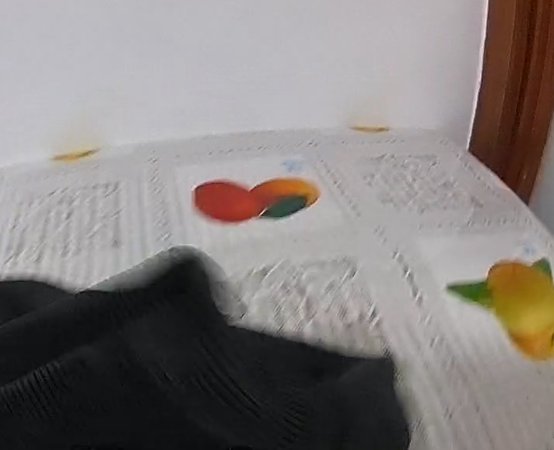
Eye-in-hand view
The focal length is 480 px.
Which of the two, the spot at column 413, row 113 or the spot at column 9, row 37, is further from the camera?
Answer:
spot at column 413, row 113
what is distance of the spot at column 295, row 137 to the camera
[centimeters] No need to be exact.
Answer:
39
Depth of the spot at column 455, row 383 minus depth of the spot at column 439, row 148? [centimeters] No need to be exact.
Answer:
-19
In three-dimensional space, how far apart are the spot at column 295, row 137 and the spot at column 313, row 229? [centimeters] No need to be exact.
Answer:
13
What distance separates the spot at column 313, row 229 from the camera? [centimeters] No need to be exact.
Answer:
29
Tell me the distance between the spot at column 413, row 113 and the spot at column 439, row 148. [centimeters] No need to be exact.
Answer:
5
